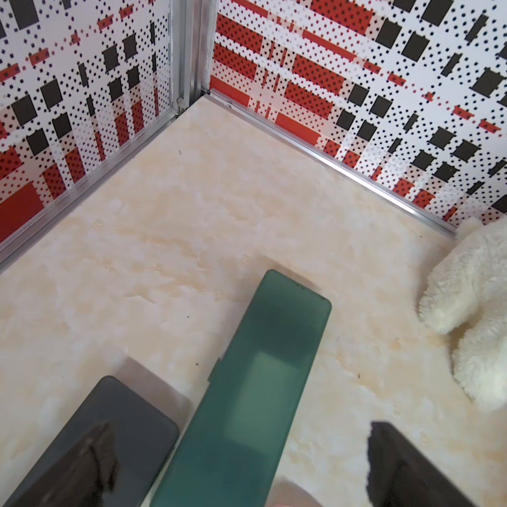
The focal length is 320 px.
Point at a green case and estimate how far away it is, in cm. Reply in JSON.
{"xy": [214, 489], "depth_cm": 21.6}
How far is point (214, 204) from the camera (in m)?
0.357
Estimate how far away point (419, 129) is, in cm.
39.0
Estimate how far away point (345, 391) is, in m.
0.284
